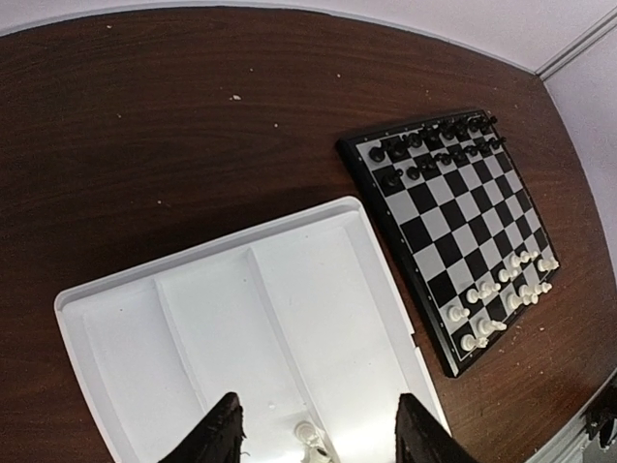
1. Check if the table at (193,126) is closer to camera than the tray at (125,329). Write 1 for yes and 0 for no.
0
